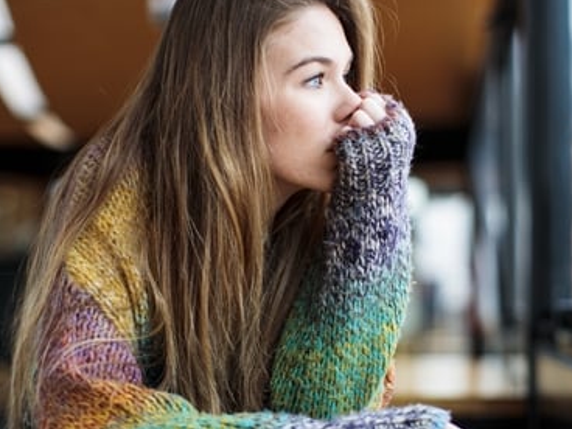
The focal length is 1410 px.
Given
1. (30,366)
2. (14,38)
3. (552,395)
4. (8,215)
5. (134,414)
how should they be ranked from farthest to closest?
(8,215) → (14,38) → (552,395) → (30,366) → (134,414)

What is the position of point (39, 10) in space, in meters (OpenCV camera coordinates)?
(-1.71, -1.42, 9.83)

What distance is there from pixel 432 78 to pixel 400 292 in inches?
413

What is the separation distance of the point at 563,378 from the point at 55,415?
86.7 inches

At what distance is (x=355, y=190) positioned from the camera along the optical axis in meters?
1.43

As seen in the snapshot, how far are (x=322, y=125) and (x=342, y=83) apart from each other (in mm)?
49

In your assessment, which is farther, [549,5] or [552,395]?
[549,5]

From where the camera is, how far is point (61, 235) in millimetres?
1329

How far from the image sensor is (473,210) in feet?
49.1

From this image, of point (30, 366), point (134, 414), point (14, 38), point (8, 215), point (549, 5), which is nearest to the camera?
point (134, 414)

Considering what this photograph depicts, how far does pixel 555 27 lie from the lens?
15.3ft

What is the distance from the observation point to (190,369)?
4.50ft

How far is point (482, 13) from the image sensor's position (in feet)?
30.5

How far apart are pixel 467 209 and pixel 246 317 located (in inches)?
621

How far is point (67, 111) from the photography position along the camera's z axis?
12.4m

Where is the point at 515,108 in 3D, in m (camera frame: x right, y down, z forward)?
(1.19, -0.55, 7.29)

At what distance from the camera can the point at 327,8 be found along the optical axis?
59.4 inches

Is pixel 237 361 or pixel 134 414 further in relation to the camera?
pixel 237 361

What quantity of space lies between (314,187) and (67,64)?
9.81 m

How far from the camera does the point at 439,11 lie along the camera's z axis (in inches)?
379

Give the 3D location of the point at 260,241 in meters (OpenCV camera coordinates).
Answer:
(-0.03, 0.03, 1.44)

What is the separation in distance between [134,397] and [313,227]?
1.45 ft
